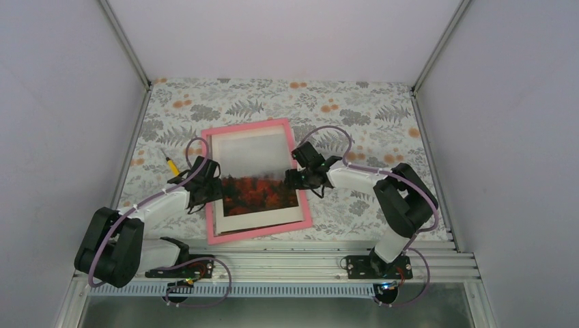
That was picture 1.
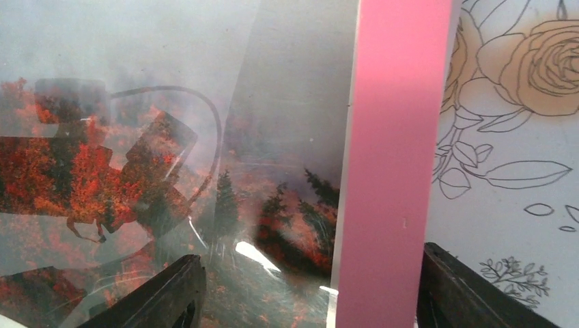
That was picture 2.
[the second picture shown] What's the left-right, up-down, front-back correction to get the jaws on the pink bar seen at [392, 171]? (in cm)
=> right: 2.6, up: 3.5, forward: 0.2
